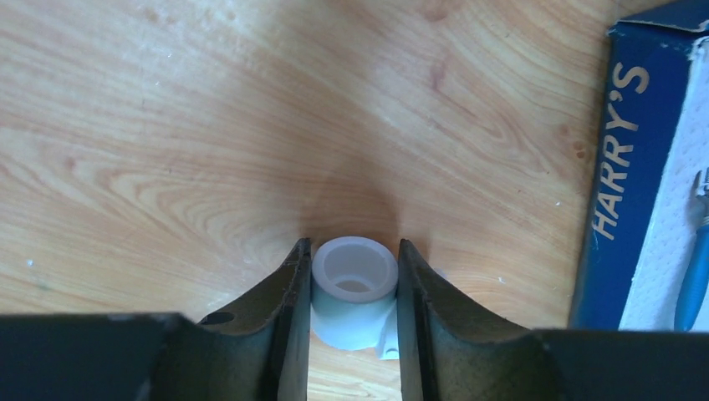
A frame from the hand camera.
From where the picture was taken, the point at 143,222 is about 13.2cm away.
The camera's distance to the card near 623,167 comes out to 13.0cm.
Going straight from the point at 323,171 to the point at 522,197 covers 8.8cm.
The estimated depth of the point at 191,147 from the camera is 11.9cm.
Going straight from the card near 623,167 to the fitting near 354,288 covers 10.8cm.
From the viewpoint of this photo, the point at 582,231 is 17.8cm away.
